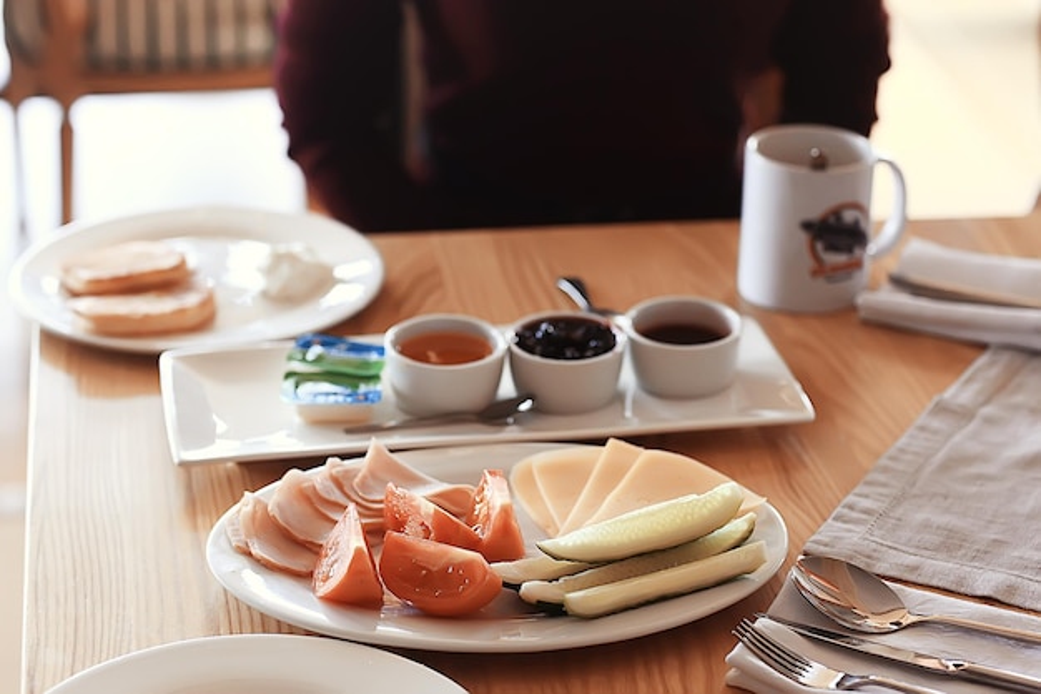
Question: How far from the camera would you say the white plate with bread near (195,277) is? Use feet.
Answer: 4.7

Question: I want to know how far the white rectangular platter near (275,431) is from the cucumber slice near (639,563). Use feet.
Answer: 0.8

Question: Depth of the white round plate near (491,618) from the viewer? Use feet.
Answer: 3.5

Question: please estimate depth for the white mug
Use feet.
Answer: 4.5

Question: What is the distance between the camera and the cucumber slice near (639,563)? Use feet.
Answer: 3.5

